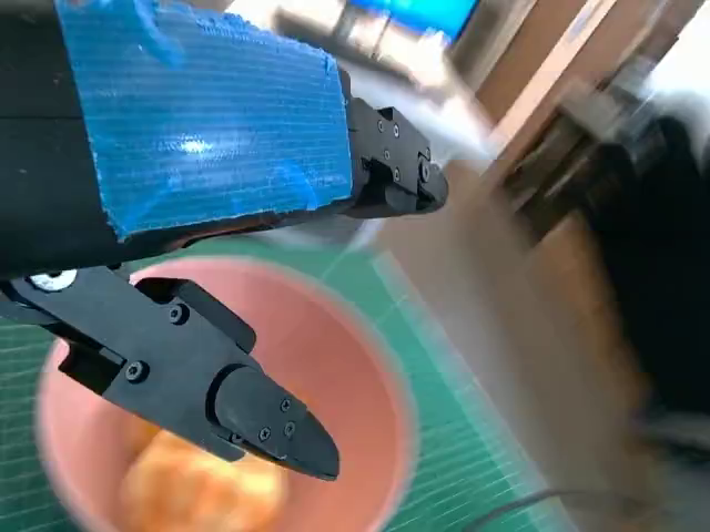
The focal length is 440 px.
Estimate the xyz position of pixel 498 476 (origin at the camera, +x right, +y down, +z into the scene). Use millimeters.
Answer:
(136, 194, 404)

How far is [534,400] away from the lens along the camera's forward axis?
176.3 cm

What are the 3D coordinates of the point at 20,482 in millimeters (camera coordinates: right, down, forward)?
(-185, 119, 239)

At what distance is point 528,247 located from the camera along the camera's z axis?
9.267ft

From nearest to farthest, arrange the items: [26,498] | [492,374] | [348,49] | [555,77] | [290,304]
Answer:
[26,498] < [290,304] < [348,49] < [492,374] < [555,77]

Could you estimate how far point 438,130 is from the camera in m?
1.024

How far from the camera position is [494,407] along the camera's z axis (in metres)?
1.614

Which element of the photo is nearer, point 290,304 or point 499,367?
point 290,304

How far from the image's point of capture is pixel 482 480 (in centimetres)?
39.1

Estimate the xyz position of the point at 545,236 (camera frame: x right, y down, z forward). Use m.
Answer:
(1.199, -0.201, 2.712)

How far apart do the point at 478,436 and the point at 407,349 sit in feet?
0.371

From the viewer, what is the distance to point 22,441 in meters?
0.253

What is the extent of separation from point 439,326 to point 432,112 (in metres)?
0.962

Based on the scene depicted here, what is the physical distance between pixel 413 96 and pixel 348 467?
1.032m

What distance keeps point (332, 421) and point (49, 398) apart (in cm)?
17.4

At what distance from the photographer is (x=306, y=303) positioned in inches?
12.80

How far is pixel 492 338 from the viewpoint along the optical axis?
1.940 metres

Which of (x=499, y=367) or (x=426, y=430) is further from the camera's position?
(x=499, y=367)

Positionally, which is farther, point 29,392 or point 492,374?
point 492,374

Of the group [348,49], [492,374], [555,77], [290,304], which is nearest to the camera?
[290,304]

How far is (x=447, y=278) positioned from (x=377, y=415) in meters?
1.904

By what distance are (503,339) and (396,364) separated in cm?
166.5

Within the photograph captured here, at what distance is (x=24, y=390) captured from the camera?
0.274 m
